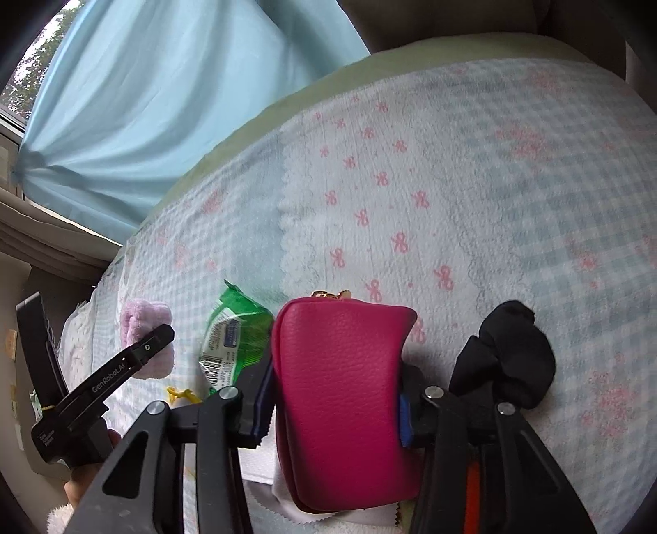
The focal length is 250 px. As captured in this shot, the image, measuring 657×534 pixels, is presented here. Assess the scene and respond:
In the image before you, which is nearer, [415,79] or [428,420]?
[428,420]

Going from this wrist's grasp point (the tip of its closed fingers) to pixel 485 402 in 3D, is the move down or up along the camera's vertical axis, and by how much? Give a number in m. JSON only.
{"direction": "down", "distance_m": 0.020}

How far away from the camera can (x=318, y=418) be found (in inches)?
3.26

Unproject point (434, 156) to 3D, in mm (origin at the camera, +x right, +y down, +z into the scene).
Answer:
(84, -99, 170)

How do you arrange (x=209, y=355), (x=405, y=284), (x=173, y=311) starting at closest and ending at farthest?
(x=405, y=284)
(x=209, y=355)
(x=173, y=311)

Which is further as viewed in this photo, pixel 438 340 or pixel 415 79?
pixel 415 79

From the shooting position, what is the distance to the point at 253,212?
0.844ft

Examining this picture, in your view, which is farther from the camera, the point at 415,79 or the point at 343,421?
the point at 415,79

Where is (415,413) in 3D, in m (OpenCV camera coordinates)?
(0.029, 0.044, 0.073)

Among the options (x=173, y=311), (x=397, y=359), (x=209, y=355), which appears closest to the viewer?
(x=397, y=359)

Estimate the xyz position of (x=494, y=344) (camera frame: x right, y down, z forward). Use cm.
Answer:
(7.5, 2.9, 9.4)

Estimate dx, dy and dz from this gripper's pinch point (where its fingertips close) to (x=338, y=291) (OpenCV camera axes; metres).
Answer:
(0.005, -0.029, 0.053)

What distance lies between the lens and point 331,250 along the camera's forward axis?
194 millimetres

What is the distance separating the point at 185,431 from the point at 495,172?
0.744ft

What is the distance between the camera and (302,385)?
0.09 meters

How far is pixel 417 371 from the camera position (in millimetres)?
94

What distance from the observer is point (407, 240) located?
6.54 inches

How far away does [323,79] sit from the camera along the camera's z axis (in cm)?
29.2

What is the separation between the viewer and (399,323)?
96 mm

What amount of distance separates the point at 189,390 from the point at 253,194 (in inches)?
9.02

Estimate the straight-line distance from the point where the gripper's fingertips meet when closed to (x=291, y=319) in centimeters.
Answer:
4.1

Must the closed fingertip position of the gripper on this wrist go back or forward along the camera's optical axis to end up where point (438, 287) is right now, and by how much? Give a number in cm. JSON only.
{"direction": "forward", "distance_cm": 1.9}

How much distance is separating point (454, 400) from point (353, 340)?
0.145 feet

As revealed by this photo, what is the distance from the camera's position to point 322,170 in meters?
0.22

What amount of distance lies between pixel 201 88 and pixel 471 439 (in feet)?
2.44

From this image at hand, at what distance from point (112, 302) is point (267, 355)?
0.73m

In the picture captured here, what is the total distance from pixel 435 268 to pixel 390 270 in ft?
0.10
